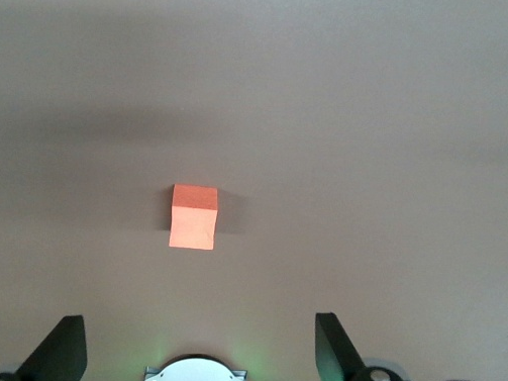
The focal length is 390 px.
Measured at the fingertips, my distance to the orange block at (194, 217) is 34 cm.
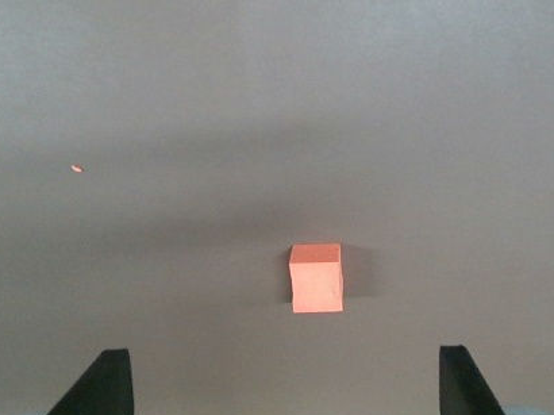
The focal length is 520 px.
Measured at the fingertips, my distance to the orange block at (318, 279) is 45 cm.
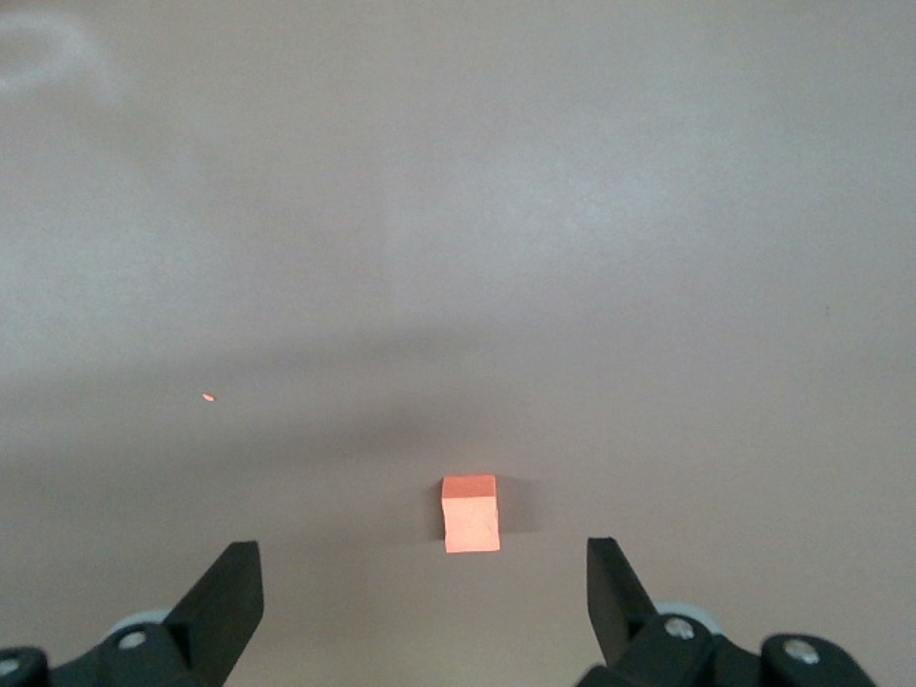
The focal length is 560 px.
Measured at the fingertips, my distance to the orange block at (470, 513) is 44 cm.
